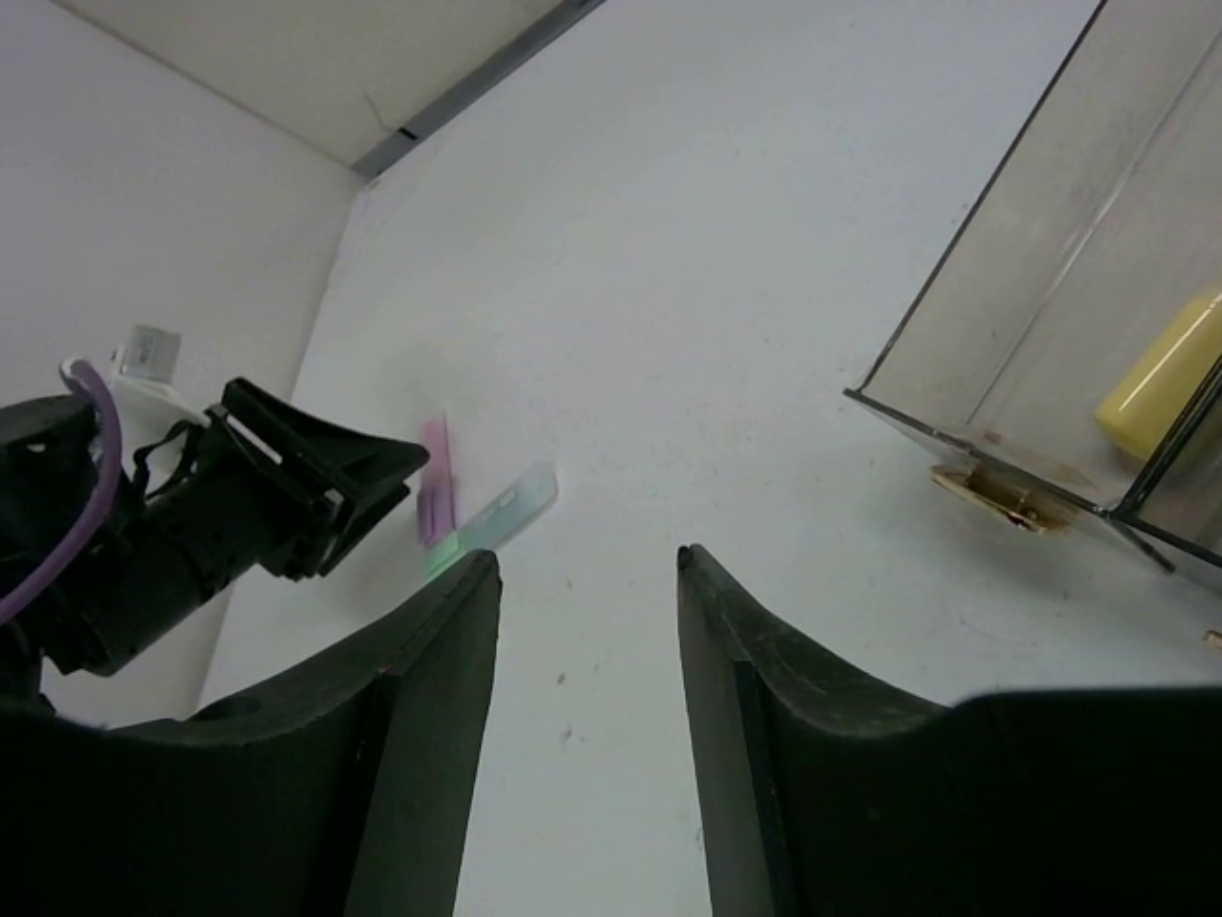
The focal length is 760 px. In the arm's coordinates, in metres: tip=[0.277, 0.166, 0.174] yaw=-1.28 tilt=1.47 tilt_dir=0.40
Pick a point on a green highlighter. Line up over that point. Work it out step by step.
Green highlighter: at (531, 491)
Going straight down, the gripper lands at: (937, 693)
Error right in the image ≈ -0.201 m
Error up in the image ≈ 0.151 m
Image right, in the arm's axes = (cos(yaw), sin(yaw)) = (cos(-1.28), sin(-1.28)) = (0.287, -0.958)
Image up, in the arm's axes = (-sin(yaw), cos(yaw)) = (0.958, 0.287)
Move = error right * image right + error up * image up = -0.201 * (0.287, -0.958) + 0.151 * (0.958, 0.287) = (0.087, 0.236) m
Target = tip + move = (0.277, 0.166) + (0.087, 0.236) = (0.364, 0.402) m
Length of the move = sqrt(0.087^2 + 0.236^2) = 0.252 m
Already lined up (within 0.02 m)? 0.252 >= 0.02, so no
